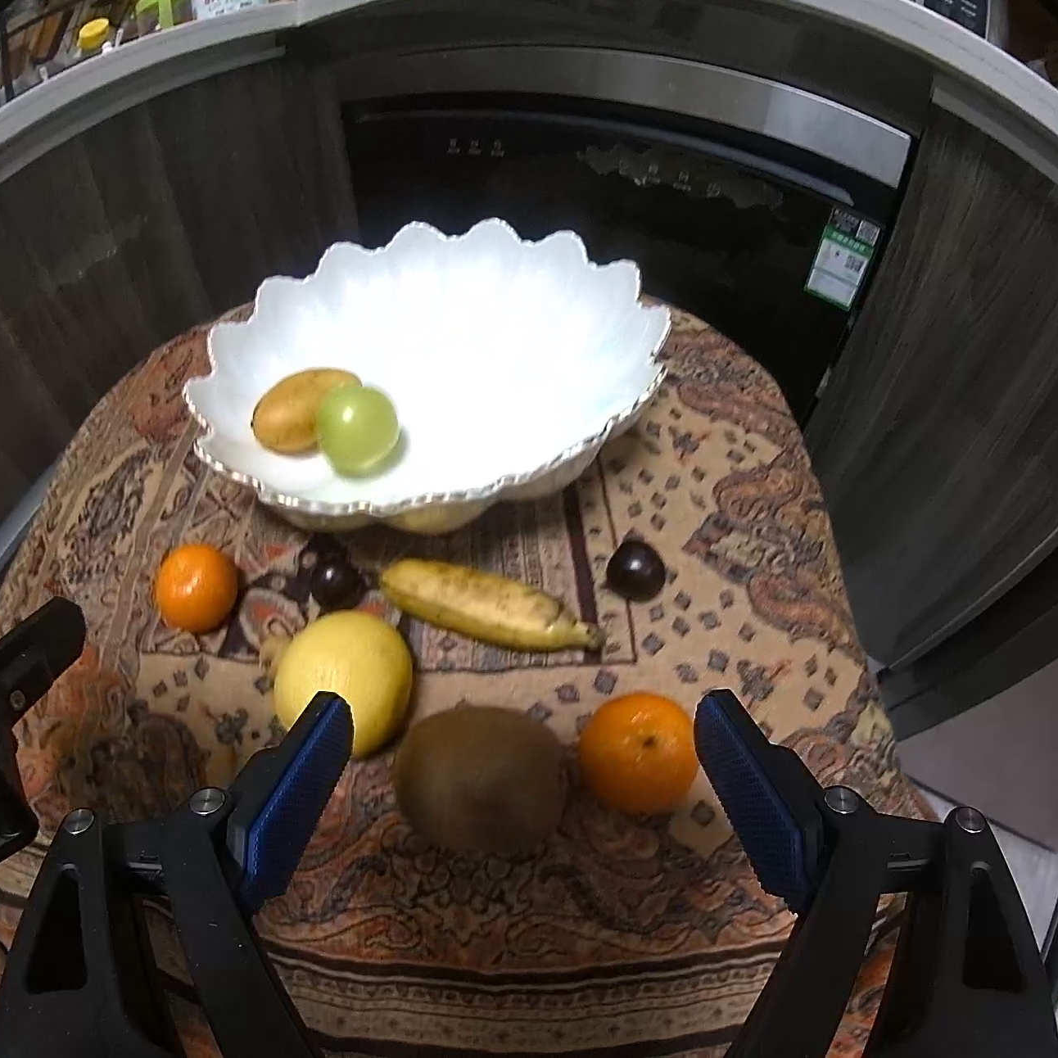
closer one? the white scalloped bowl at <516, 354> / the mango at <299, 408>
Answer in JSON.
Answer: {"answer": "mango"}
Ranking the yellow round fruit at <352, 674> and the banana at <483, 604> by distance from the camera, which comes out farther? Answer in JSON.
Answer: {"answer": "banana"}
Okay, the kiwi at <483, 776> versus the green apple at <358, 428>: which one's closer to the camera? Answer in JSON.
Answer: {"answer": "kiwi"}
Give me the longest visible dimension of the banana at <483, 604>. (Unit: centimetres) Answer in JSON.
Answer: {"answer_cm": 10.4}
